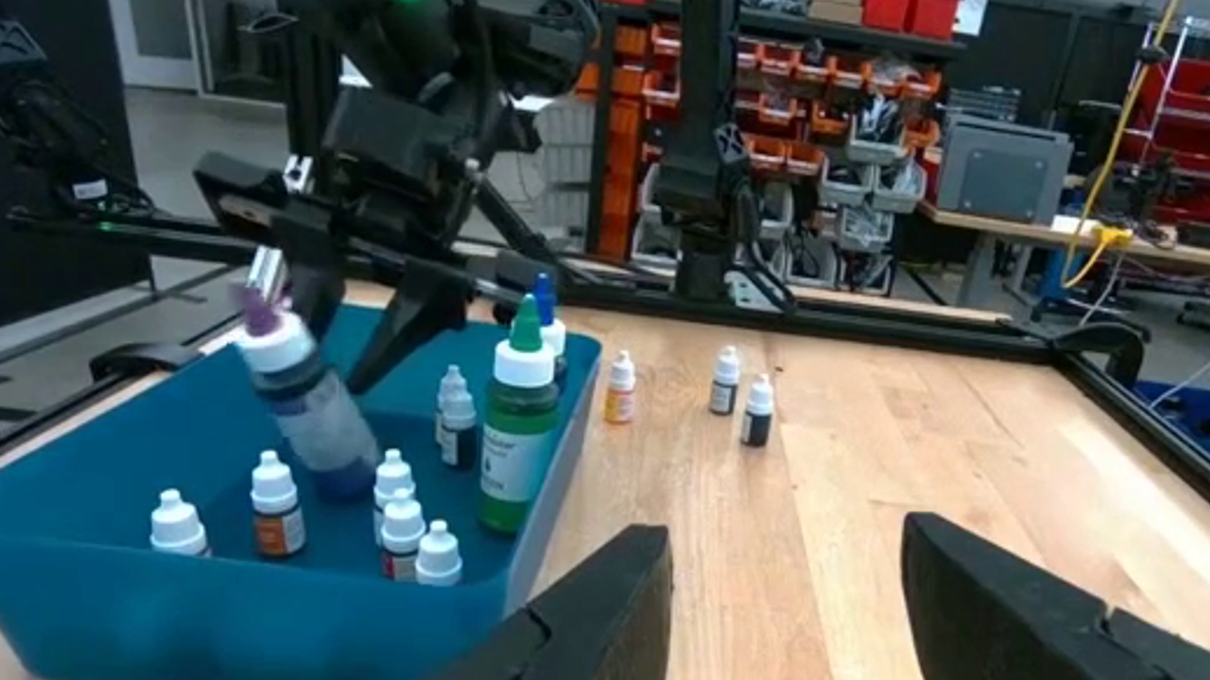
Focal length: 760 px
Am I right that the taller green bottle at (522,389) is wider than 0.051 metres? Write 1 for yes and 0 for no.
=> 0
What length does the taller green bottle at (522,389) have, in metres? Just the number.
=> 0.114
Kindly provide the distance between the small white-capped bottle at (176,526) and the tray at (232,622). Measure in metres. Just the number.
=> 0.065
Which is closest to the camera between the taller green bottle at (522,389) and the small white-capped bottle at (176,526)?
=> small white-capped bottle
